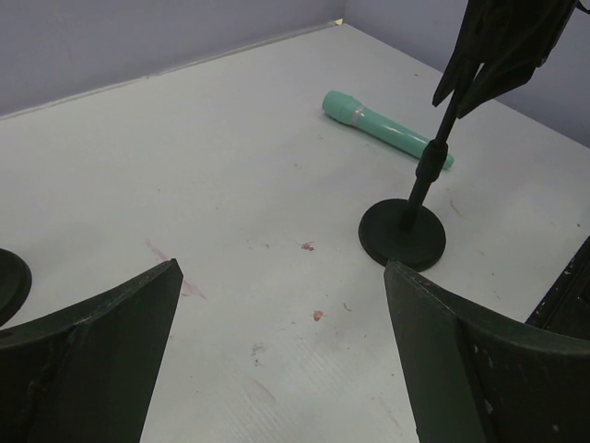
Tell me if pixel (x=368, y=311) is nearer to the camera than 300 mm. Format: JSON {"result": false}
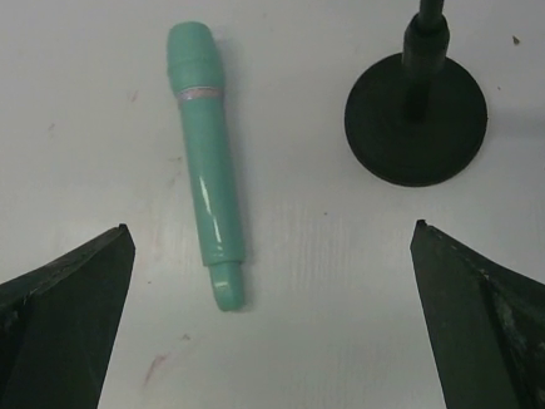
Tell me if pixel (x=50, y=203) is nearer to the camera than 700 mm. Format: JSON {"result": true}
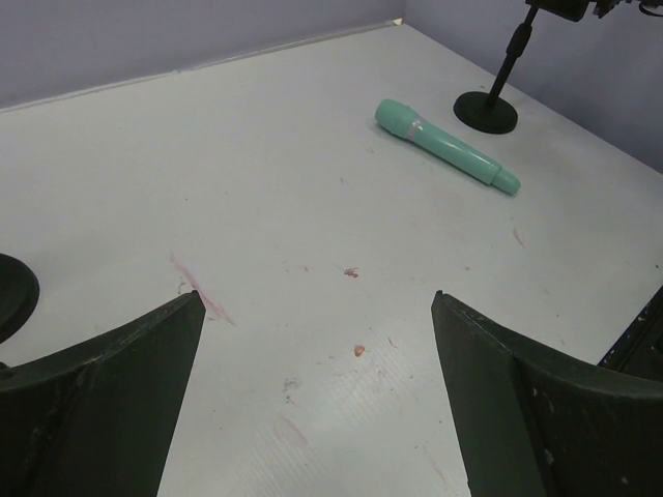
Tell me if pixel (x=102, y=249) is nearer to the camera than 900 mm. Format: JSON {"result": true}
